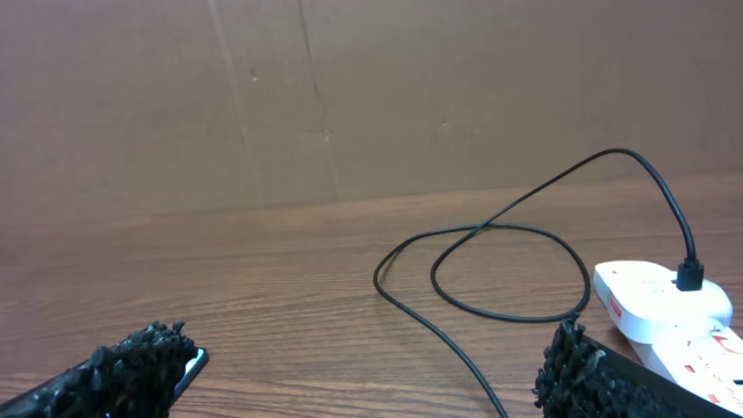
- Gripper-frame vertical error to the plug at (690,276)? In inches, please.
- Shift 3.2 in down.
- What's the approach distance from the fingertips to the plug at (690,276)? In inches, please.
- 5.8 in or so.
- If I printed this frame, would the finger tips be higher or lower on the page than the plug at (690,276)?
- In the frame, the finger tips appear lower than the plug at (690,276).
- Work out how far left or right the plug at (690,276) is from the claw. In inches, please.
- From here, 8.8 in right.
